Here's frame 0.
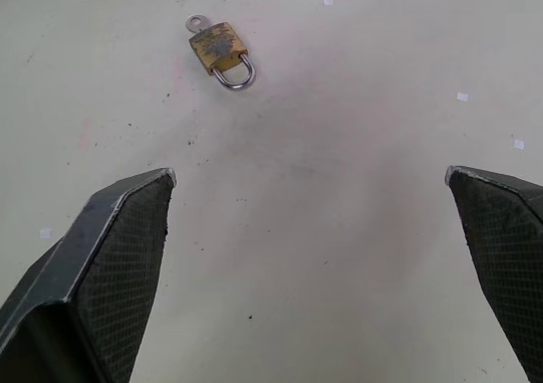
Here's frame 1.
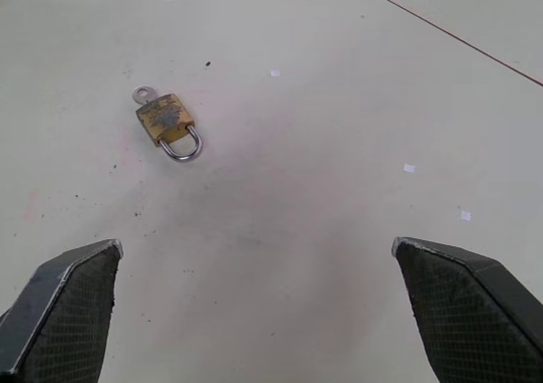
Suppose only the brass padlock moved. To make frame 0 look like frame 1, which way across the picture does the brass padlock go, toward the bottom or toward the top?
toward the bottom
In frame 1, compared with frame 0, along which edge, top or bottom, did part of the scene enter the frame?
top
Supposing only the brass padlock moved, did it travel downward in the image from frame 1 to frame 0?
no
